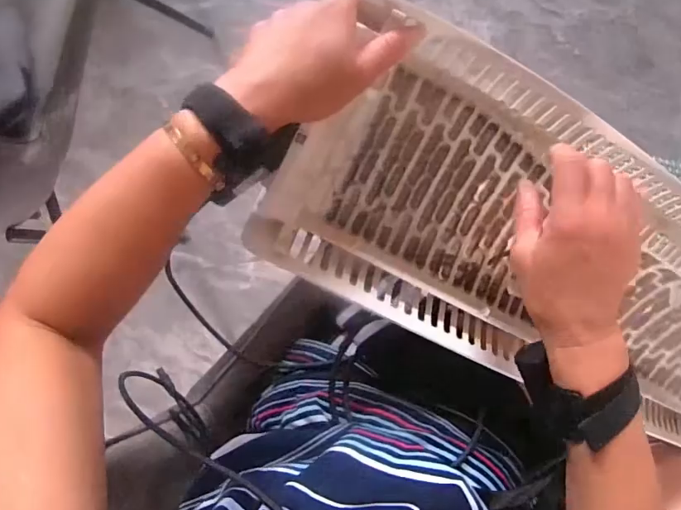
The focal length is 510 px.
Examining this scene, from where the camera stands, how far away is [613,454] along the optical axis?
267 mm

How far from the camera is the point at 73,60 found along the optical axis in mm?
542

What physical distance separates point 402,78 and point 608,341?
0.243 metres

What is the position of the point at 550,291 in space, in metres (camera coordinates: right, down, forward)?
(0.131, 0.023, 0.299)

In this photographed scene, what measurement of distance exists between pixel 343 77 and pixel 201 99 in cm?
8.6

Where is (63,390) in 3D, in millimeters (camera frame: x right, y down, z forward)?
(-140, 70, 225)

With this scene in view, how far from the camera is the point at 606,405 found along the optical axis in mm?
279

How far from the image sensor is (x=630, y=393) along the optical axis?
0.932 feet

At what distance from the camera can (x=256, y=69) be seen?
29.1 centimetres

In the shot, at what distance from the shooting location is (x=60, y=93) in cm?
53.3

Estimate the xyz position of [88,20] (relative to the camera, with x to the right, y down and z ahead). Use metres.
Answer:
(-0.326, -0.305, 0.551)

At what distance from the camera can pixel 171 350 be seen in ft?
3.469

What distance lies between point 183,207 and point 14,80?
39.5 cm

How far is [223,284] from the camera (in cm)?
103.5

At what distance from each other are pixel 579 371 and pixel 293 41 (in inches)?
10.85

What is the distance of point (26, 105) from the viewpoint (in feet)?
1.634
